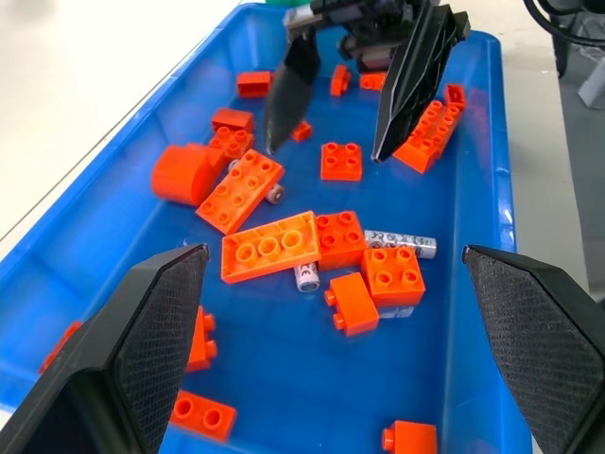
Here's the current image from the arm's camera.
Between point (x=426, y=104) and point (x=523, y=74), the object deeper in the scene is point (x=523, y=74).
Between point (x=213, y=199) and point (x=391, y=398), the object deeper in the scene is point (x=213, y=199).
Between point (x=531, y=246) and point (x=132, y=354), the object deeper in the scene is point (x=531, y=246).
Looking through the camera, point (x=357, y=199) is about 26.2 centimeters away.
A straight line from point (x=531, y=246) to point (x=523, y=74) would be 21.8 centimeters long.
As the crow flies, point (x=391, y=398) to point (x=426, y=104) is 14.4 centimeters.
